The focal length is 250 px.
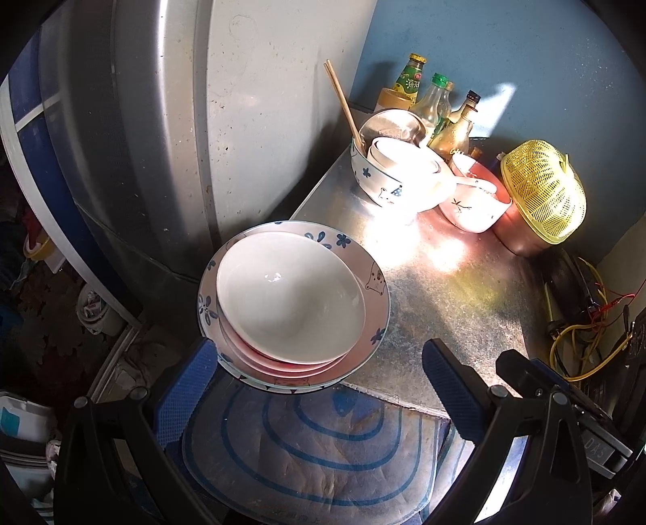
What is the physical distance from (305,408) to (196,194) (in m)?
0.242

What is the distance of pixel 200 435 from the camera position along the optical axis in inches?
7.24

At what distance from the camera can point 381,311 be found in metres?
0.229

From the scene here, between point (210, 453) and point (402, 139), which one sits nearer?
point (210, 453)

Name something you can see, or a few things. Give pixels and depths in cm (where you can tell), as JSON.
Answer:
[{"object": "yellow mesh basket", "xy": [543, 194]}, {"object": "plain white bowl", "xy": [289, 297], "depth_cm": 19.6}, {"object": "grey appliance wall", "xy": [250, 121], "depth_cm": 23.0}, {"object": "spoon", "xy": [479, 183], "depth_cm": 33.0}, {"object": "blue wall", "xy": [525, 61]}, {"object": "blue-striped mat", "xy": [315, 452], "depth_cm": 20.1}]

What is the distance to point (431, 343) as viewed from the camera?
0.099m

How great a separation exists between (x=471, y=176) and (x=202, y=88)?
522 millimetres

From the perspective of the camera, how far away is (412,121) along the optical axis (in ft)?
1.215

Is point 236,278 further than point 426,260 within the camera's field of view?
No

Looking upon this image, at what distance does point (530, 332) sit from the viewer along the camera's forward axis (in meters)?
0.340

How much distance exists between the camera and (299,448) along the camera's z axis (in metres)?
0.201

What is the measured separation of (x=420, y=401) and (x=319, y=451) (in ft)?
0.427

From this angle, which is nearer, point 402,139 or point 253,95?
point 253,95

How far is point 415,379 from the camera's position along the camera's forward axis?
26.2 cm

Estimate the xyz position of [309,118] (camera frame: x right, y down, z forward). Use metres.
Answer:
(-0.023, -0.256, 0.368)

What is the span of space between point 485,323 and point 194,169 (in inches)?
17.35

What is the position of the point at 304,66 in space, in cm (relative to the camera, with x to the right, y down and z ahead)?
(-2.5, -27.4, 25.3)

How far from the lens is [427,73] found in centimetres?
39.6
